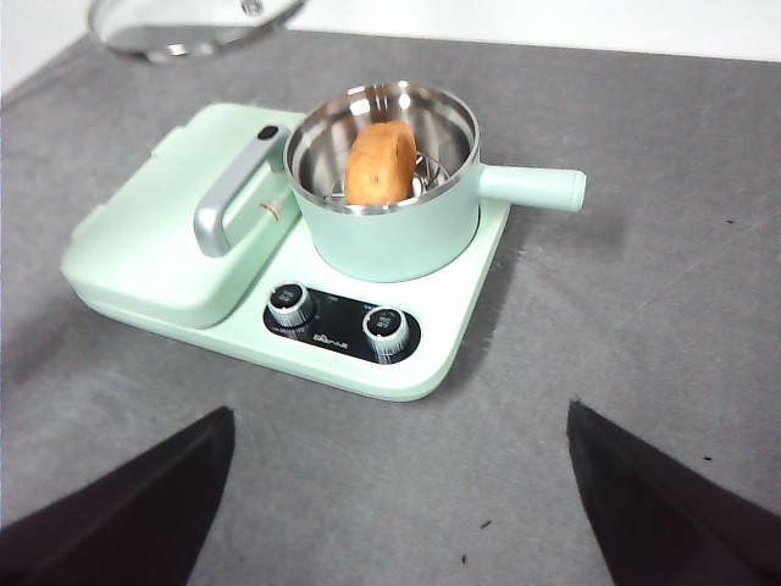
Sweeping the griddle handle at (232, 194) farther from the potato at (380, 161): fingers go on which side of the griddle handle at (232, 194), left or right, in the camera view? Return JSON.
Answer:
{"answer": "right"}
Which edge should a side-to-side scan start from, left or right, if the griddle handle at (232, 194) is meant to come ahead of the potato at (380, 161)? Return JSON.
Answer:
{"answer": "left"}
